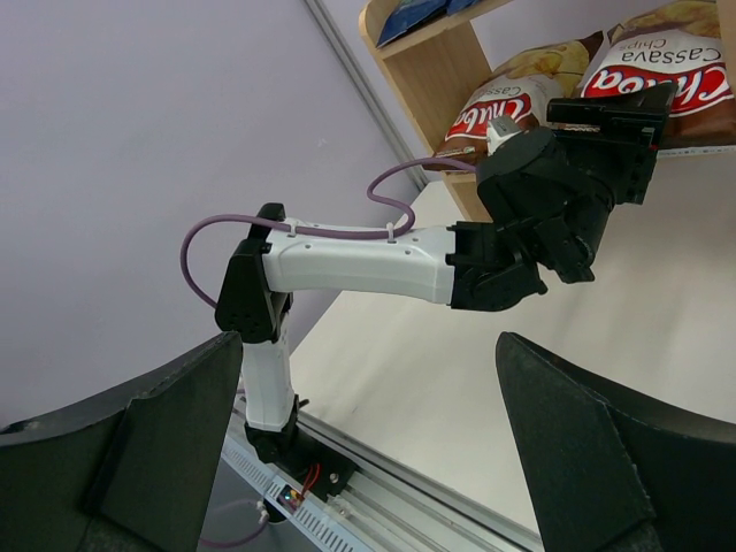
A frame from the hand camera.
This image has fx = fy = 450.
Q: So how far is the point at (58, 234) from the point at (388, 243)?
A: 63.8 centimeters
B: 420.0 centimeters
C: 224.0 centimeters
D: 119.5 centimeters
A: A
Q: So how far is the point at (452, 367) from the point at (317, 77)?
A: 35.9 centimeters
B: 74.7 centimeters
A: B
Q: So how far is the point at (113, 304) from the point at (145, 506)?
A: 84.4 centimeters
B: 181.1 centimeters
A: A
